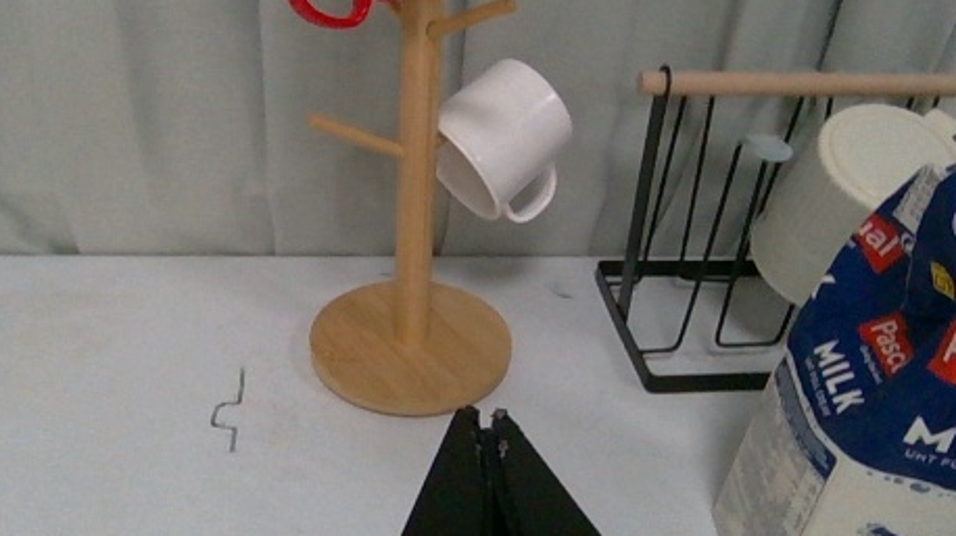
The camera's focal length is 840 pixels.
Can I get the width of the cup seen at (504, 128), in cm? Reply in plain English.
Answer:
From the image, the width of the cup seen at (504, 128) is estimated at 8.5 cm.
